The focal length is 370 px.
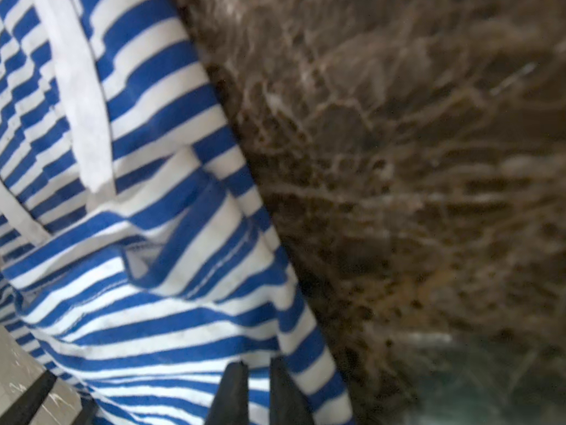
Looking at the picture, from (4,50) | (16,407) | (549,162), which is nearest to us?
(549,162)

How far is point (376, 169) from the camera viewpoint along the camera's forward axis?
0.07 metres

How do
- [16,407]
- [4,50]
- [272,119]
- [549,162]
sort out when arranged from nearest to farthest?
[549,162], [272,119], [4,50], [16,407]

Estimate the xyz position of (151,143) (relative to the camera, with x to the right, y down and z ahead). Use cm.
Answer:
(-3.0, -1.5, 8.2)

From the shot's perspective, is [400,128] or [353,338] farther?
[353,338]

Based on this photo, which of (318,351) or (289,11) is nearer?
(289,11)

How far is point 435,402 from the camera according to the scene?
0.08 meters

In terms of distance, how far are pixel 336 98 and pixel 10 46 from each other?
0.366 feet

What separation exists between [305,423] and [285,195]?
0.04 m

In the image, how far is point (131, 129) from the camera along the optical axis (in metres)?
0.09

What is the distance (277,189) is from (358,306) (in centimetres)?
2.9

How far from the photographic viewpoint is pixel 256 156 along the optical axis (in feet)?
0.27

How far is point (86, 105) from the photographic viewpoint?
91 mm

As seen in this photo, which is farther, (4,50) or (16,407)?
(16,407)

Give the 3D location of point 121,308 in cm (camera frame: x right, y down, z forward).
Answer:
(-5.2, 2.8, 11.9)

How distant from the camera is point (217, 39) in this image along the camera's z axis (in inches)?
2.89

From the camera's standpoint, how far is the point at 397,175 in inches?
2.55

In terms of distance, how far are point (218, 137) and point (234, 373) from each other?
5.1 centimetres

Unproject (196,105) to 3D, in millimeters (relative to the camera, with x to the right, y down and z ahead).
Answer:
(-18, -21, 76)

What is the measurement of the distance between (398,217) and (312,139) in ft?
0.07

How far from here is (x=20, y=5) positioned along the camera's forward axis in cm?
9.6

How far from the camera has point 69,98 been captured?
0.310 ft

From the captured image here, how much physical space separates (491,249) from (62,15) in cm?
10.4
